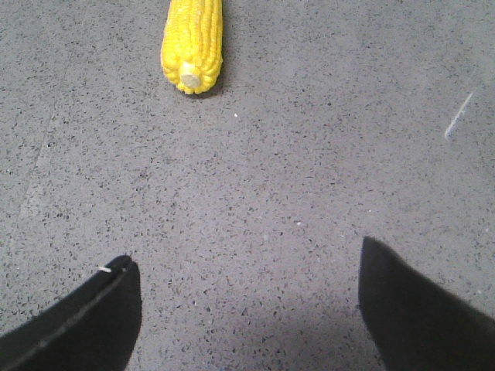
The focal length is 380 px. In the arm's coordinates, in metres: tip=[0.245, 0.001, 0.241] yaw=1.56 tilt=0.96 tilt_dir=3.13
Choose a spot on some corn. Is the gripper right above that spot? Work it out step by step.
Corn: pixel (191, 45)
Where the gripper would land: (257, 358)
Offset right in the picture ≈ -0.045 m
Offset up in the picture ≈ 0.219 m
Picture right, in the arm's axes = (cos(yaw), sin(yaw)) = (cos(1.56), sin(1.56)) = (0.011, 1.000)
Picture up, in the arm's axes = (-sin(yaw), cos(yaw)) = (-1.000, 0.011)
Move = offset right * picture right + offset up * picture up = -0.045 * (0.011, 1.000) + 0.219 * (-1.000, 0.011) = (-0.219, -0.043) m
Goal = tip + move = (0.245, 0.001) + (-0.219, -0.043) = (0.026, -0.042) m
Distance to move = sqrt((-0.219)^2 + (-0.043)^2) = 0.223 m
Lined up (within 0.02 m)? 0.223 >= 0.02, so no
